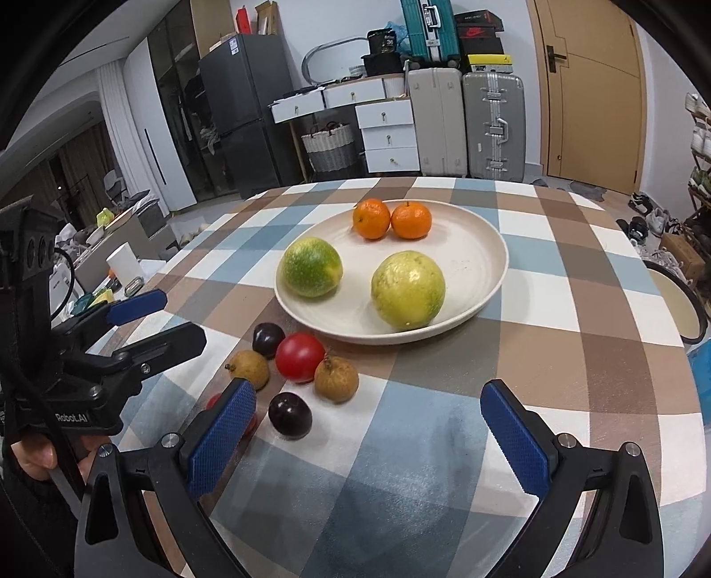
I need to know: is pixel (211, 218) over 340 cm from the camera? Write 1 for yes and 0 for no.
0
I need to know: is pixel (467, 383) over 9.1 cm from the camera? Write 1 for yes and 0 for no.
1
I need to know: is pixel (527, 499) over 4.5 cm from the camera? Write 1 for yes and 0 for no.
1
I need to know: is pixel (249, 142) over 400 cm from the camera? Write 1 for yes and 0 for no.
0
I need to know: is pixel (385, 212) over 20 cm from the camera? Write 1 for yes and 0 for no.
1
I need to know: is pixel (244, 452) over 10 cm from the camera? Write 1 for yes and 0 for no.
1
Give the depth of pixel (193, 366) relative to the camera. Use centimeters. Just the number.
22.2
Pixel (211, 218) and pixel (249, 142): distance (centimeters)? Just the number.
86.7
